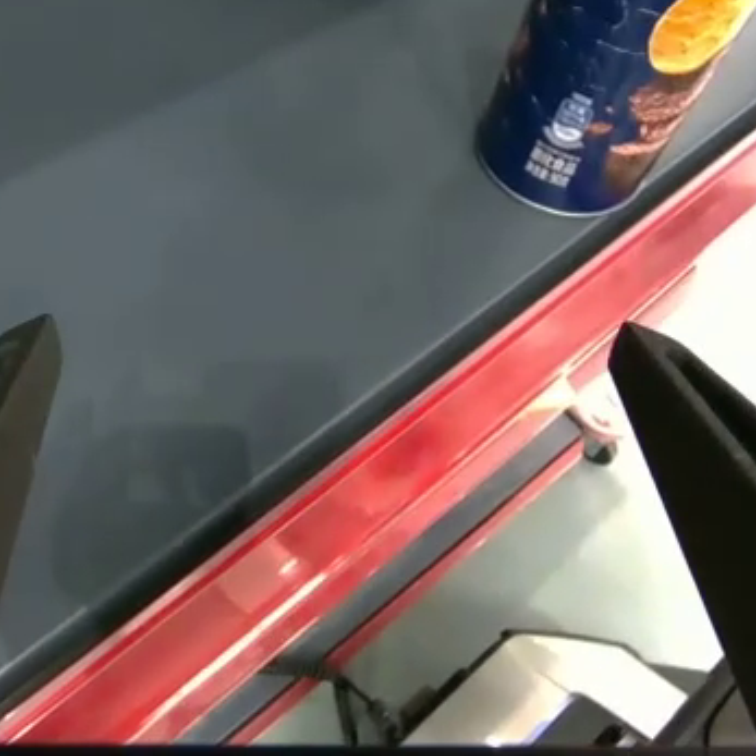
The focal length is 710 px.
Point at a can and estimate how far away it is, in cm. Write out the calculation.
Location: (624, 38)
Edge pixels: (530, 11), (685, 110)
Size in the image = sqrt((685 - 530)^2 + (110 - 11)^2) = 184 px
Physical size: about 5.9 cm
Distance = focal length * physical size / size in the image = 710 * 5.9 / 184 = 22.8 cm
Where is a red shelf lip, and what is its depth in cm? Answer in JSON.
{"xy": [164, 669], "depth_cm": 20.0}
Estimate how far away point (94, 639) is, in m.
0.190
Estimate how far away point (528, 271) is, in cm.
24.8
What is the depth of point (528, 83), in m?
0.239
